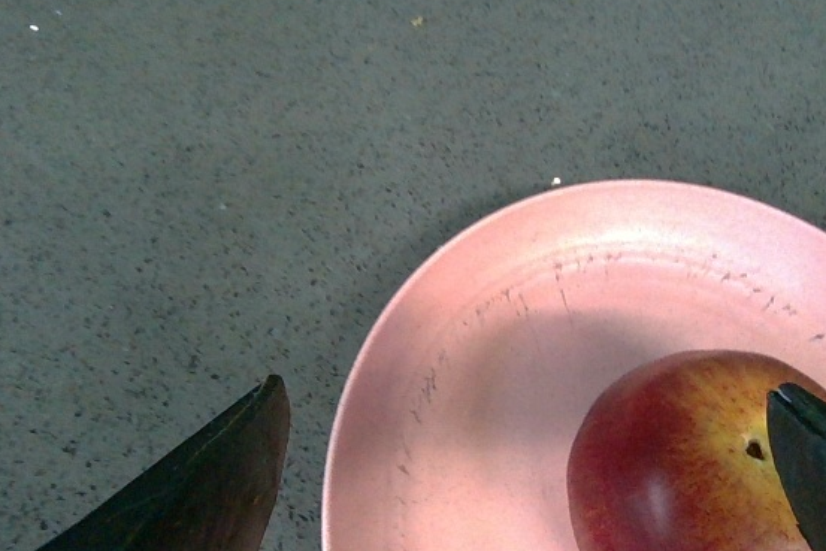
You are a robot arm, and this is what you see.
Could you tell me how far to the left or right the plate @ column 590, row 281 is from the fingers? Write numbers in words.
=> forty millimetres right
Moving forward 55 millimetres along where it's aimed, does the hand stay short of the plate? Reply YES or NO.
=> YES
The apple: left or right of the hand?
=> right
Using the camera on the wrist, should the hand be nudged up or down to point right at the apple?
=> down
